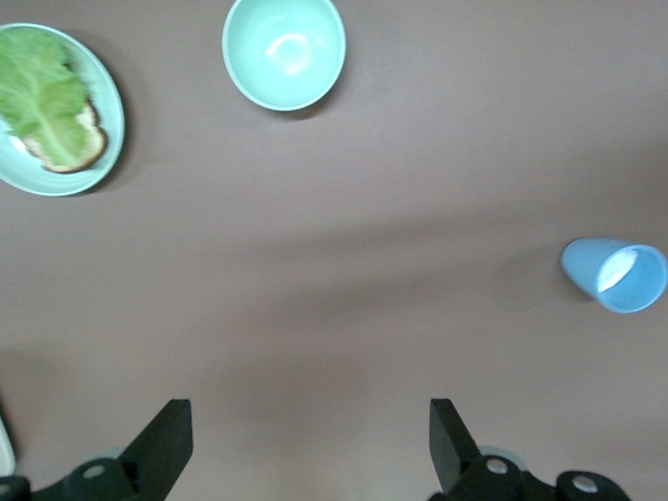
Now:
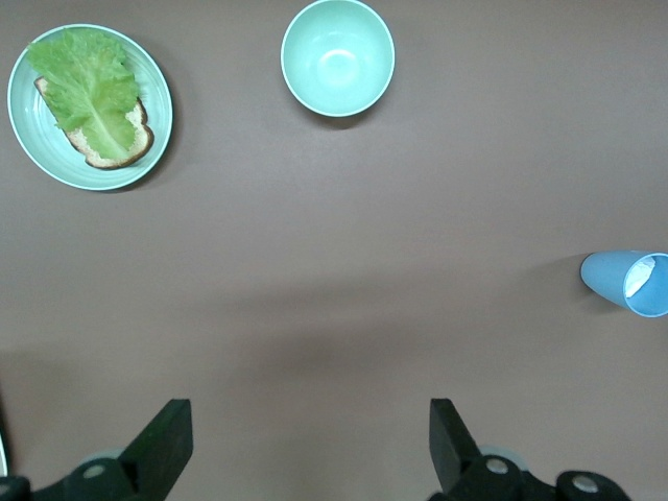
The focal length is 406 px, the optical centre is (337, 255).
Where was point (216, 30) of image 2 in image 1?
[161, 20]
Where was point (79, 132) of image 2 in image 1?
[31, 138]
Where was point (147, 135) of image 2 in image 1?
[101, 136]
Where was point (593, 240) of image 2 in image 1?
[575, 225]
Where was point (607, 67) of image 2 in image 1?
[593, 33]
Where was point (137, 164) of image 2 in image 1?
[95, 166]
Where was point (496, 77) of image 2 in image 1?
[465, 53]
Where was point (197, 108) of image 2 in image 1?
[150, 105]
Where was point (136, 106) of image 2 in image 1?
[84, 108]
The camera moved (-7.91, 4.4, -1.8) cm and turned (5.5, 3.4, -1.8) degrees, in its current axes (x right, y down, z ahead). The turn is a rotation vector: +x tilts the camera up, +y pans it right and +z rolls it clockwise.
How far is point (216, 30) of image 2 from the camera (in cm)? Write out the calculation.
Same point in image 1: (161, 20)
Lens distortion: small
With the camera's turn undone = (161, 20) rotated by (-5.5, -3.4, 1.8) degrees = (148, 59)
Parallax in x = 148 - 216 = -68 px
Pixels from centre = 148 - 337 = -189 px
Depth = (focal length · move right - pixels from centre · move ahead) / parallax = (406 · (-7.91) - (-189) · (-1.8)) / (-68) = (-3211.46 - 340.2) / (-68) = -3551.66 / (-68) = 52.2 cm
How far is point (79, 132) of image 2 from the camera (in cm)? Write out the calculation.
Same point in image 1: (31, 138)
Lens distortion: small
With the camera's turn undone = (31, 138) rotated by (-5.5, -3.4, 1.8) degrees = (3, 165)
Parallax in x = 3 - 79 = -76 px
Pixels from centre = 3 - 337 = -334 px
Depth = (focal length · move right - pixels from centre · move ahead) / parallax = (406 · (-7.91) - (-334) · (-1.8)) / (-76) = (-3211.46 - 601.2) / (-76) = -3812.66 / (-76) = 50.2 cm
